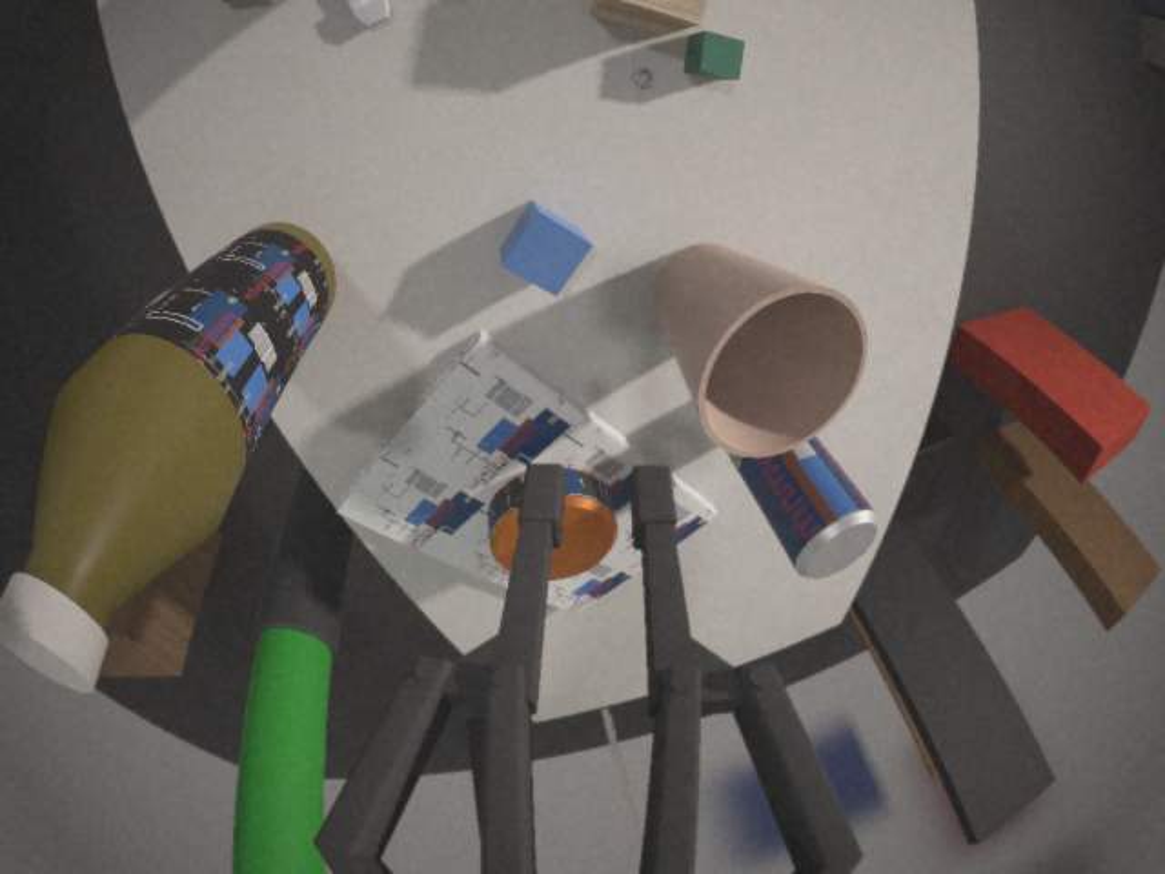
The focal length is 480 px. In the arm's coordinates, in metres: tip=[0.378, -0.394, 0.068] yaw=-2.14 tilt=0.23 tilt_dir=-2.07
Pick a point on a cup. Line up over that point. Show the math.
Cup: pixel (769, 355)
Spot straight below the gripper: (536, 284)
Error right in the picture ≈ 0.121 m
Error up in the picture ≈ -0.031 m
Picture right, in the arm's axes = (cos(yaw), sin(yaw)) = (cos(-2.14), sin(-2.14)) = (-0.539, -0.842)
Picture up, in the arm's axes = (-sin(yaw), cos(yaw)) = (0.842, -0.539)
Move = error right × picture right + error up × picture up = 0.121 × (-0.539, -0.842) + (-0.031) × (0.842, -0.539) = (-0.091, -0.085) m
New position = tip + move = (0.378, -0.394) + (-0.091, -0.085) = (0.287, -0.479) m
Distance to move = √((-0.091)² + (-0.085)²) = 0.125 m
Lined up before the move (within 0.02 m)? 0.125 ≥ 0.02, so no
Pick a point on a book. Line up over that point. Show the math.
Book: pixel (490, 448)
Spot straight below the gripper: (536, 284)
Error right in the picture ≈ -0.036 m
Error up in the picture ≈ -0.096 m
Picture right, in the arm's axes = (cos(yaw), sin(yaw)) = (cos(-2.14), sin(-2.14)) = (-0.539, -0.842)
Picture up, in the arm's axes = (-sin(yaw), cos(yaw)) = (0.842, -0.539)
Move = error right × picture right + error up × picture up = -0.036 × (-0.539, -0.842) + (-0.096) × (0.842, -0.539) = (-0.061, 0.082) m
New position = tip + move = (0.378, -0.394) + (-0.061, 0.082) = (0.317, -0.312) m
Distance to move = √((-0.061)² + 0.082²) = 0.102 m
Lined up before the move (within 0.02 m)? 0.102 ≥ 0.02, so no
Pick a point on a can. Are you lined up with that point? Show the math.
Can: pixel (579, 525)
Spot straight below the gripper: (536, 284)
Error right in the picture ≈ 0.013 m
Error up in the picture ≈ -0.138 m
Picture right, in the arm's axes = (cos(yaw), sin(yaw)) = (cos(-2.14), sin(-2.14)) = (-0.539, -0.842)
Picture up, in the arm's axes = (-sin(yaw), cos(yaw)) = (0.842, -0.539)
Move = error right × picture right + error up × picture up = 0.013 × (-0.539, -0.842) + (-0.138) × (0.842, -0.539) = (-0.123, 0.063) m
New position = tip + move = (0.378, -0.394) + (-0.123, 0.063) = (0.255, -0.331) m
Distance to move = √((-0.123)² + 0.063²) = 0.138 m
Lined up (within 0.02 m)? 0.138 ≥ 0.02, so no
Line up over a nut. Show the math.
Nut: pixel (648, 71)
Spot straight below the gripper: (536, 284)
Error right in the picture ≈ 0.056 m
Error up in the picture ≈ 0.112 m
Picture right, in the arm's axes = (cos(yaw), sin(yaw)) = (cos(-2.14), sin(-2.14)) = (-0.539, -0.842)
Picture up, in the arm's axes = (-sin(yaw), cos(yaw)) = (0.842, -0.539)
Move = error right × picture right + error up × picture up = 0.056 × (-0.539, -0.842) + 0.112 × (0.842, -0.539) = (0.064, -0.108) m
New position = tip + move = (0.378, -0.394) + (0.064, -0.108) = (0.442, -0.502) m
Distance to move = √(0.064² + (-0.108)²) = 0.126 m
Lined up before the move (within 0.02 m)? 0.126 ≥ 0.02, so no
